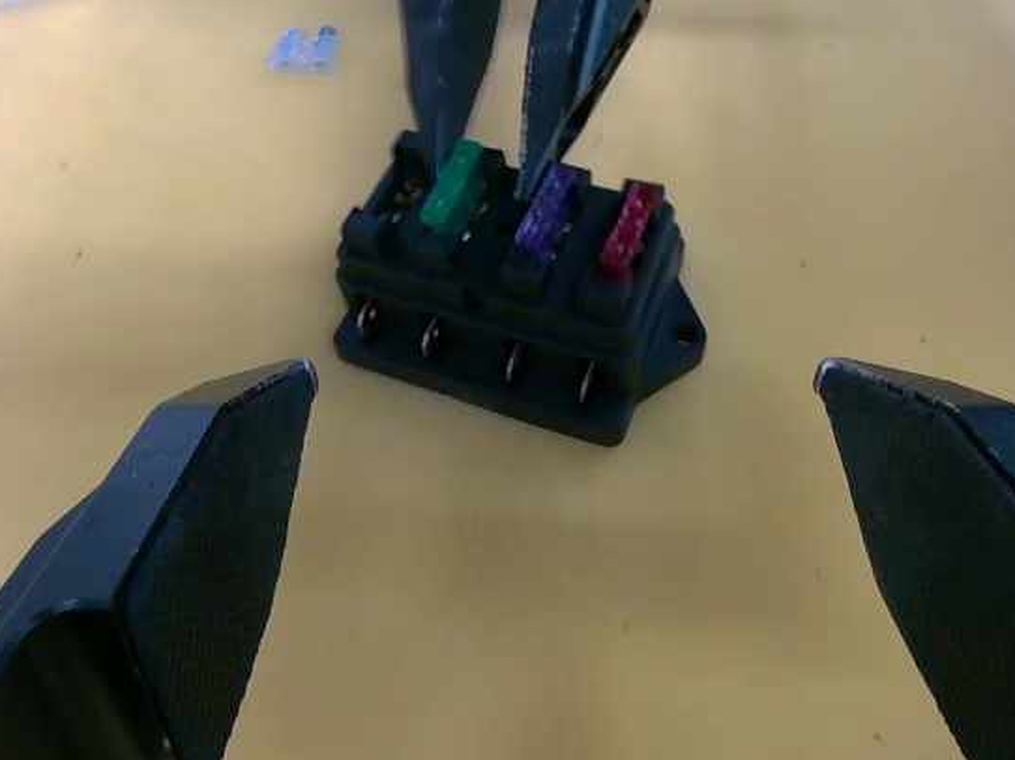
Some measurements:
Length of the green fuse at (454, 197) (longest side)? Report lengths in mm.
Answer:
19
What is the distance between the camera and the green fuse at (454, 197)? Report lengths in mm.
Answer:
139
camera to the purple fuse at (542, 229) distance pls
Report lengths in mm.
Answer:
136
